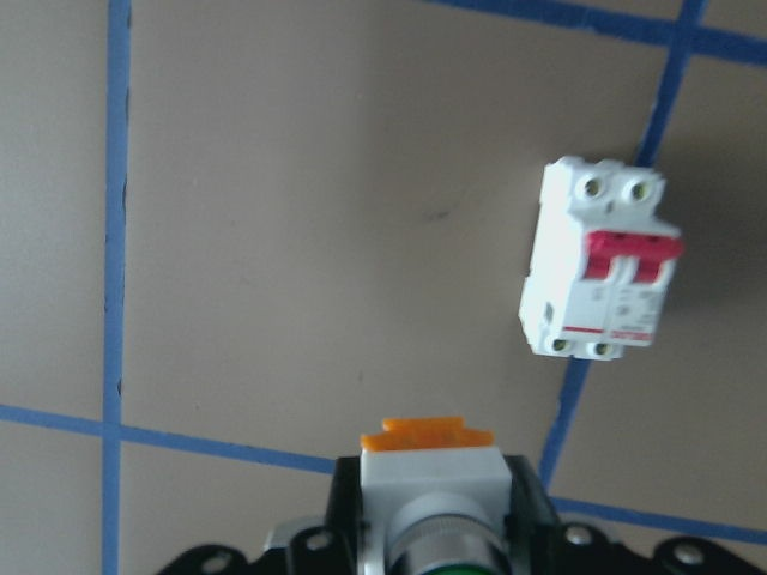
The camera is 25 centimetres above the work surface.
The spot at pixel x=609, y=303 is 5 centimetres above the work surface.
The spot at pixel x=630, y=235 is 5 centimetres above the work surface.
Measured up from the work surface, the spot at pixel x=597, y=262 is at 5 centimetres.
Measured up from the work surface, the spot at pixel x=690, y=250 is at 0 centimetres.
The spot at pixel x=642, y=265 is 5 centimetres above the work surface.
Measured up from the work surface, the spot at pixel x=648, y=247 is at 5 centimetres.
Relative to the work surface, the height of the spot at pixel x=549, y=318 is 3 centimetres.
